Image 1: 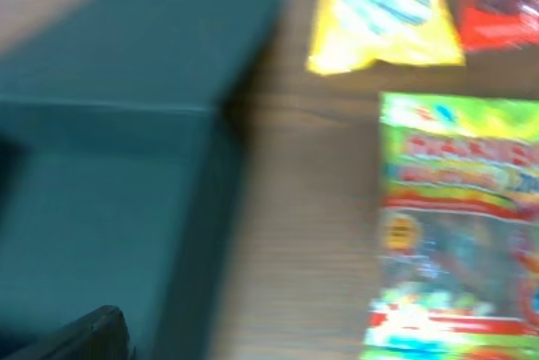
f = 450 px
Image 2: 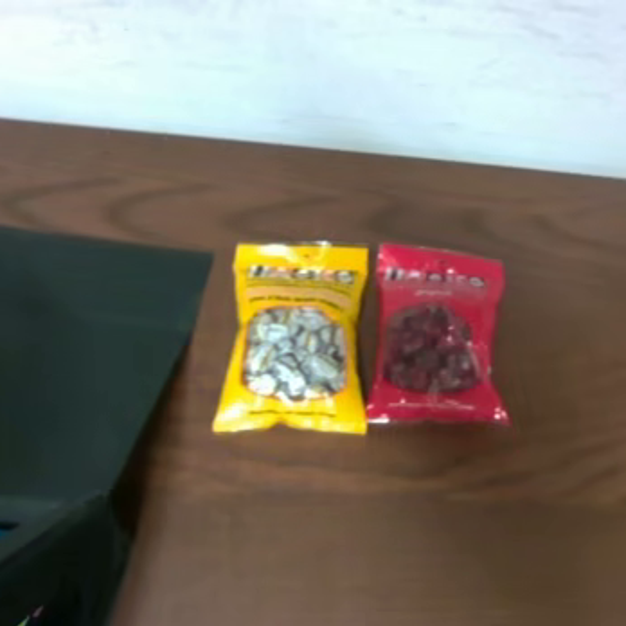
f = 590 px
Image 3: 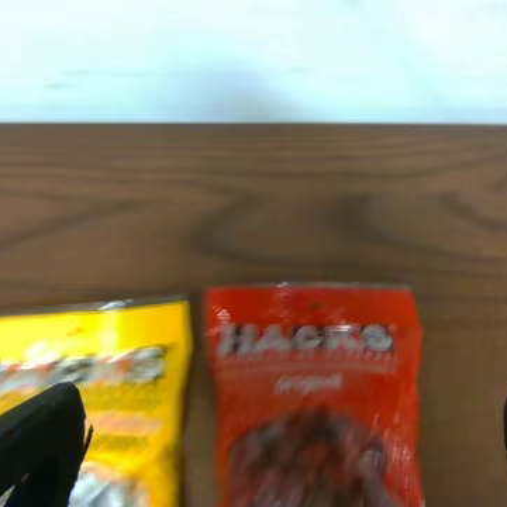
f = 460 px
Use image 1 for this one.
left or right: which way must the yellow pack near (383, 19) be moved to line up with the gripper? Left
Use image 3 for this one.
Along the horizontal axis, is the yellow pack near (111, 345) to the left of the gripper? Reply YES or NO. YES
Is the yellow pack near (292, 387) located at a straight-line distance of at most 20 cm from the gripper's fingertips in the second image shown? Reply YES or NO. NO
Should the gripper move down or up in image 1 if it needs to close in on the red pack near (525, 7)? Up
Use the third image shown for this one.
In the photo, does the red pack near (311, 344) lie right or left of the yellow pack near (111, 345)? Right
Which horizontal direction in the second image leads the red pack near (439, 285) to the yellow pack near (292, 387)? Left
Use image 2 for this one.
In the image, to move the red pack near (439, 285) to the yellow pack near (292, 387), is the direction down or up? Down
